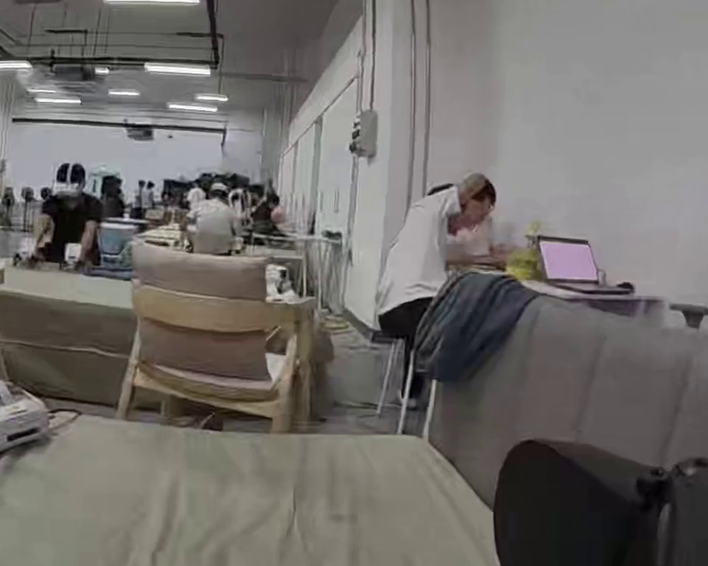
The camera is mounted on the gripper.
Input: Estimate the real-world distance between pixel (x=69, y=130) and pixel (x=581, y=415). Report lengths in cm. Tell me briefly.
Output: Just about 824.1 cm.
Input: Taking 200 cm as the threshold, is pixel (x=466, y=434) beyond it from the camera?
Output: No.
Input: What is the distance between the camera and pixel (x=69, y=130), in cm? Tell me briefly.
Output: 669.9 cm from the camera.
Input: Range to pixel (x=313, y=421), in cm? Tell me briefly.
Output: Close to 225.6 cm.
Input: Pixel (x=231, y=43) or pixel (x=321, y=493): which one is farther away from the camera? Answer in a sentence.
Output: I think pixel (x=231, y=43).
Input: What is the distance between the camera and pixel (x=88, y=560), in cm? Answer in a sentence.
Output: I'd estimate 51.3 cm.
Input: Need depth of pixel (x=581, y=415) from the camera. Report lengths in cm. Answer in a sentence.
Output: It's about 63.8 cm away.
